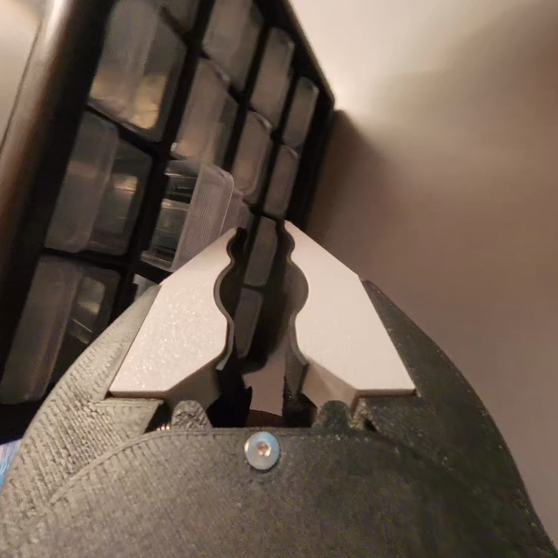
Say which is more distant from the camera: point 28,22 or point 422,229.
point 422,229
Point 26,138 or point 516,275: which one is nearer the camera?
point 26,138
Point 532,125 further away than point 336,345? Yes or no?
Yes
Less than 43 centimeters between the lens and point 447,258? Yes or no?
Yes
Let me check the distance from point 532,125 to point 336,345. Measure in cm. Just the number.
23.7
How far off is point 516,275 from point 422,229? Measure in cm. Just the number.
6.4
